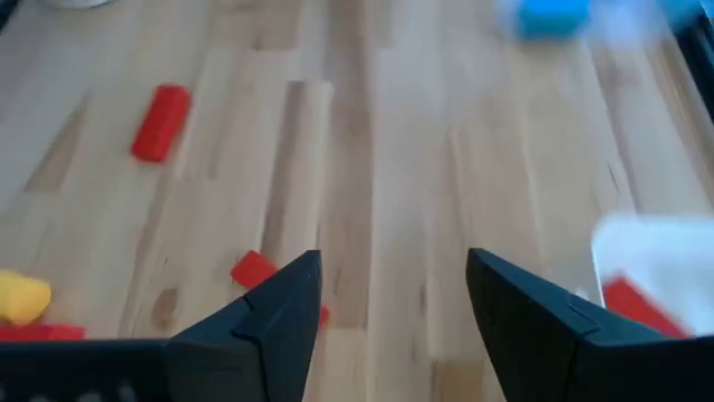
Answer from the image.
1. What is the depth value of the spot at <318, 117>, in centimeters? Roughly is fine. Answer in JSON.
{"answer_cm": 34}
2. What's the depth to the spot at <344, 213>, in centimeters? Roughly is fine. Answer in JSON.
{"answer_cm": 30}
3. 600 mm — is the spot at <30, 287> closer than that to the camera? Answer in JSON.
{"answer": true}
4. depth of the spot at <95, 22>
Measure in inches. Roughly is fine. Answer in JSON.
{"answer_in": 15}
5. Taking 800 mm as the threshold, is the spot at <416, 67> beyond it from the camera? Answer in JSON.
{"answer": false}
